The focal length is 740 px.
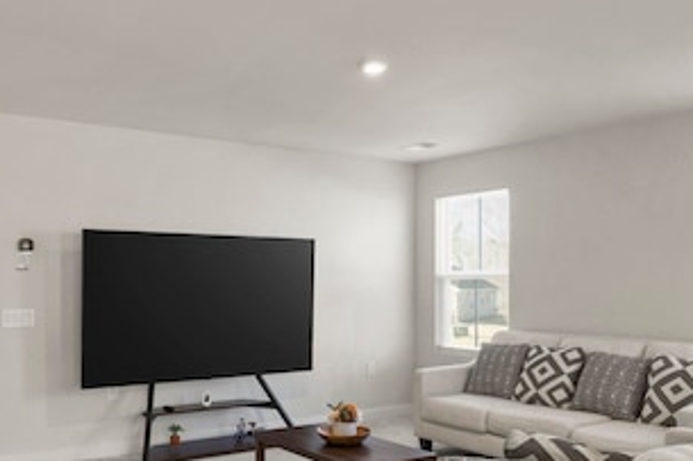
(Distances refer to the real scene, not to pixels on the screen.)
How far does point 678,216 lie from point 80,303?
4218mm

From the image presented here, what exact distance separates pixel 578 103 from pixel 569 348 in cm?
175

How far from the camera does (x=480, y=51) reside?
12.7 feet

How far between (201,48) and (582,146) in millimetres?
3247

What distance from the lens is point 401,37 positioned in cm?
365

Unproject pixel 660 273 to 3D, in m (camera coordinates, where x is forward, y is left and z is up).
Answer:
(5.24, -2.17, -0.31)

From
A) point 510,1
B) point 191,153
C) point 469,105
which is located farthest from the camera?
point 191,153

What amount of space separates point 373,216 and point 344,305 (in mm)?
884

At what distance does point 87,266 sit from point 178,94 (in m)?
1.37

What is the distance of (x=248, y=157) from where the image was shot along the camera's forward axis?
20.4 ft

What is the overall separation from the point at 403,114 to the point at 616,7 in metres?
2.09

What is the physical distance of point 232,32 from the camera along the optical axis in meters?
3.58

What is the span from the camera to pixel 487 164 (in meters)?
6.58

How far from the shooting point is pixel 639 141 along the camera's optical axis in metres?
5.44

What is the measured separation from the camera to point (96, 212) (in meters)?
5.41

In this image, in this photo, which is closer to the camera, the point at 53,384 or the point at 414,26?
the point at 414,26

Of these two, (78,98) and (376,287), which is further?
(376,287)

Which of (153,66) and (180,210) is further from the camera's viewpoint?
(180,210)

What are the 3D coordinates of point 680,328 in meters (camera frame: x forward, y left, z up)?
(5.10, -2.26, -0.67)

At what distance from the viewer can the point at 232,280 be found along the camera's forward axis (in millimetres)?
5650

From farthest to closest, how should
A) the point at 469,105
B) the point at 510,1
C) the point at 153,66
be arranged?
the point at 469,105, the point at 153,66, the point at 510,1

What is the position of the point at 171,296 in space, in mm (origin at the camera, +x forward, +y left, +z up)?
(5358, 1282, -487)

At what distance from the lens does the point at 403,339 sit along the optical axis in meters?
7.14
